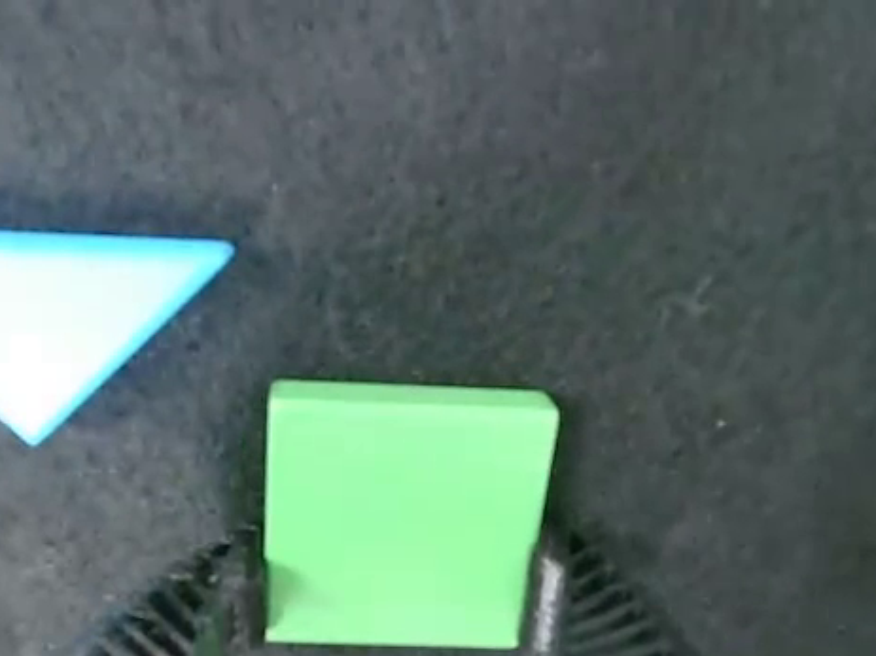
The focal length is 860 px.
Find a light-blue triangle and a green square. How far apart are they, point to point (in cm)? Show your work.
Light-blue triangle: pixel (23, 310), depth ≈ 9.8 cm
Green square: pixel (407, 513), depth ≈ 10.6 cm
Difference in the image plane ≈ 5.0 cm
Depth difference = 10.6 − 9.8 = 0.8 cm
Straight-line distance = √(difference in the image plane² + depth difference²) = √(5.0² + 0.8²) = 5.1 cm
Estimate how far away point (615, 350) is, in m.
0.108
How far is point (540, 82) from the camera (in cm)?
9.7
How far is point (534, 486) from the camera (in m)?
0.105
